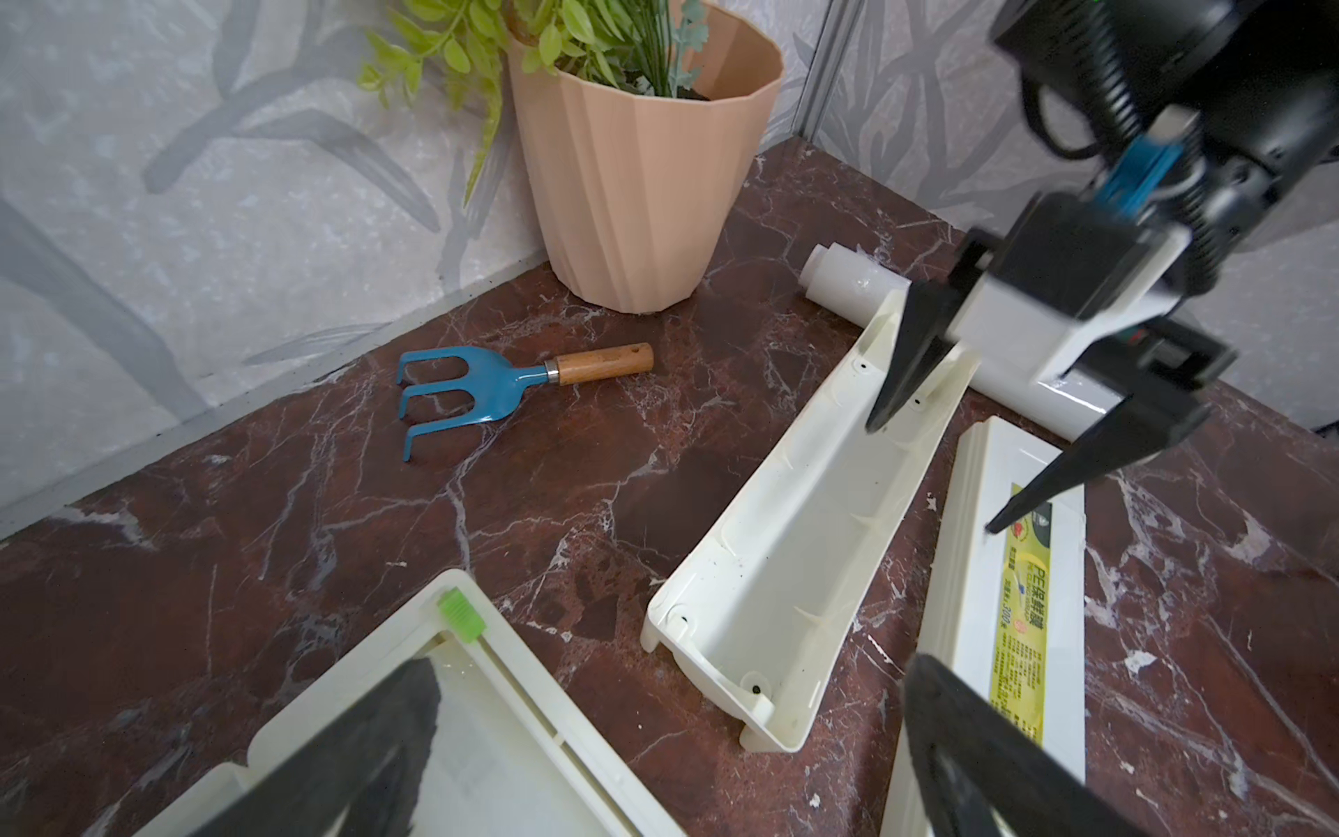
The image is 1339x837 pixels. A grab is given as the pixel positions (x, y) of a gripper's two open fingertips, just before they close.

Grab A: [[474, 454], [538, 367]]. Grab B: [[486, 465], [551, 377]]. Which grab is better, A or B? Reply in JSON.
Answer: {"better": "A", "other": "finger_hits_object"}

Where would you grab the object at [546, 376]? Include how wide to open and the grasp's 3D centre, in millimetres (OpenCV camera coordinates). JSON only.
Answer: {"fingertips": [[521, 356], [540, 407]], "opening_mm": 52, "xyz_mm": [-109, -25, 372]}

